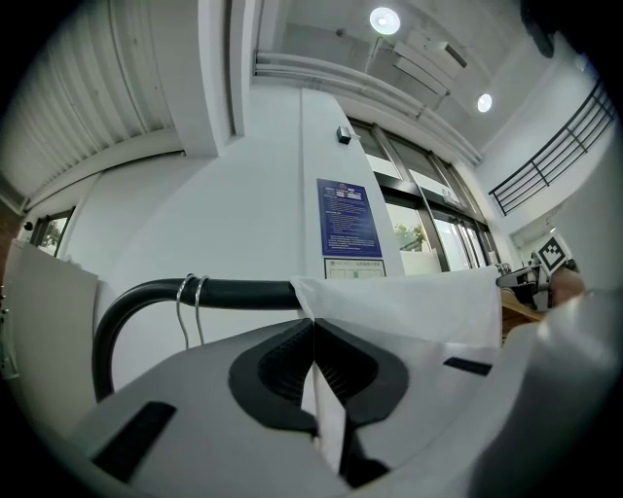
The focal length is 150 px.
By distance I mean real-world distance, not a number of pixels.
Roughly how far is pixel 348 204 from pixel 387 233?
25.9cm

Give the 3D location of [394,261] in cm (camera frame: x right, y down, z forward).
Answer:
(41.2, 6.2, 67.1)

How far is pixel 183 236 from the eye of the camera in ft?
1.681

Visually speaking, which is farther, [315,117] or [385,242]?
[315,117]

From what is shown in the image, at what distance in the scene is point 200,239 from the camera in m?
0.525

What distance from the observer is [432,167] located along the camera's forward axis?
248.6 centimetres

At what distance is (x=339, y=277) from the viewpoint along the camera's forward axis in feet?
1.889

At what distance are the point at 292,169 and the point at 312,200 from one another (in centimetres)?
25.4

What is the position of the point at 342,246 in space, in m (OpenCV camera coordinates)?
(0.133, -0.009, 0.632)

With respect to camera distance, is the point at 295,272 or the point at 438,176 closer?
the point at 295,272

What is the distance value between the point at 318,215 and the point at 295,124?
37.42 inches

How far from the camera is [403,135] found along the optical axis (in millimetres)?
2369

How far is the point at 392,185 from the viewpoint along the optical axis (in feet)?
4.403

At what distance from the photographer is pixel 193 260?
489 millimetres

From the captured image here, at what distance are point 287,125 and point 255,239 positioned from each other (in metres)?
1.041

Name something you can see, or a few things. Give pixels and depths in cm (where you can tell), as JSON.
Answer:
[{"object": "cloth", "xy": [409, 301]}, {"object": "rail", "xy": [234, 295], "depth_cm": 9.9}]

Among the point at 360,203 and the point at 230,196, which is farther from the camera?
the point at 360,203

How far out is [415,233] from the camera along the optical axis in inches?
53.07
